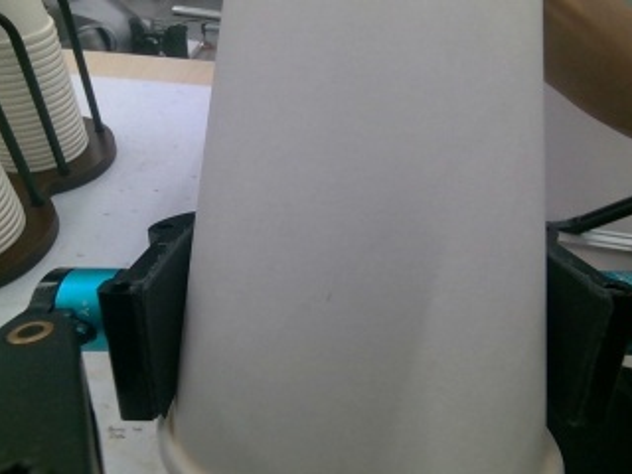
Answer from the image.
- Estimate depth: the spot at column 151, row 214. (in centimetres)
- 31.7 cm.
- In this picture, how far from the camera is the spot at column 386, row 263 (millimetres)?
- 67 mm.
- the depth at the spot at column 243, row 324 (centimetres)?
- 7.2 cm.
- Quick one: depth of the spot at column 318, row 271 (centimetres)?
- 6.8 cm.
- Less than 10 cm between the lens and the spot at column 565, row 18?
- No.
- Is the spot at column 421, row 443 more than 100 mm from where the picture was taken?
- No.
